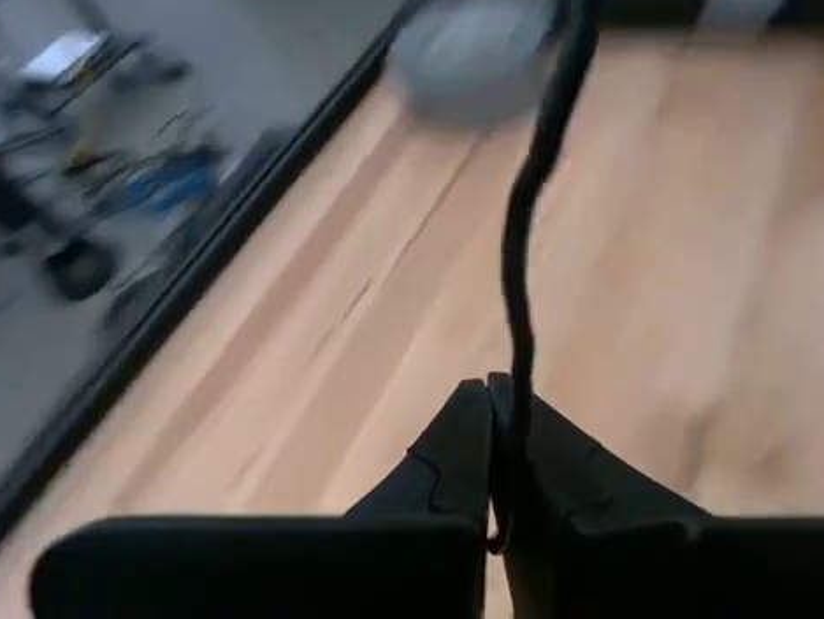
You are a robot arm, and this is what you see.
Give the straight-line distance between the grey tape roll at 468,65 and the tool tip. I need it in cm.
39.4 centimeters
